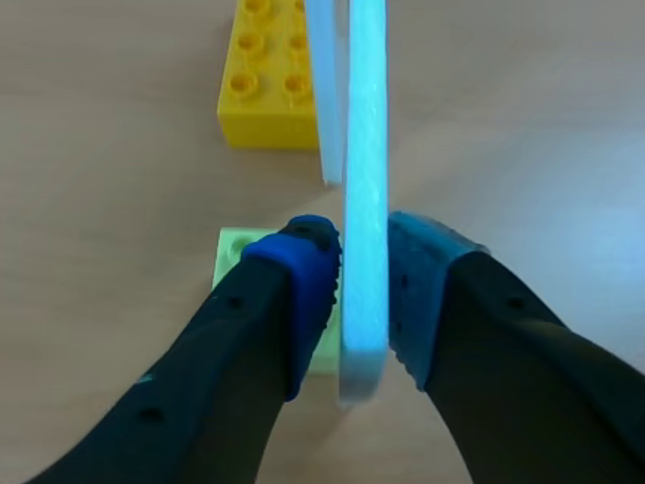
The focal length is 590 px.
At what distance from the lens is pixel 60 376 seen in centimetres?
15.4

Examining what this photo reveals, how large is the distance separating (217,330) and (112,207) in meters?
0.09

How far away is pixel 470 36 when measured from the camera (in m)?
0.19

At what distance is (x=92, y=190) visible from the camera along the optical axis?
0.575 feet

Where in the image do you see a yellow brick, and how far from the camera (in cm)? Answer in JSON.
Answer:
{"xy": [266, 77], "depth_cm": 16.6}

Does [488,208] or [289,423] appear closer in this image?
[289,423]

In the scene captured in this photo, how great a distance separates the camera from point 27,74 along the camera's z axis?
7.63 inches

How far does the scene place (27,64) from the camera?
0.642ft

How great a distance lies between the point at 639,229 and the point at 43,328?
0.17 metres

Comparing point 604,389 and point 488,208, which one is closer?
point 604,389

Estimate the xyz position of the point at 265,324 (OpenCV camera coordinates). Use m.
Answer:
(-0.010, 0.015, 0.107)

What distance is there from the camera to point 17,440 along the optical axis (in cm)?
14.9

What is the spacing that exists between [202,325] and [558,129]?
12.8 cm

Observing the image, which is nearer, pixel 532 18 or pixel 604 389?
pixel 604 389

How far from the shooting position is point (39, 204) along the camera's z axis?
17.5 cm

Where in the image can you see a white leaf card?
(363, 189)

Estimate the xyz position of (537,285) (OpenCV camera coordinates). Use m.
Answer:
(0.057, 0.012, 0.158)

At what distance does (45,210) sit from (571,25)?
0.18m

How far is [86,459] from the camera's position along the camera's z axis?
0.242ft
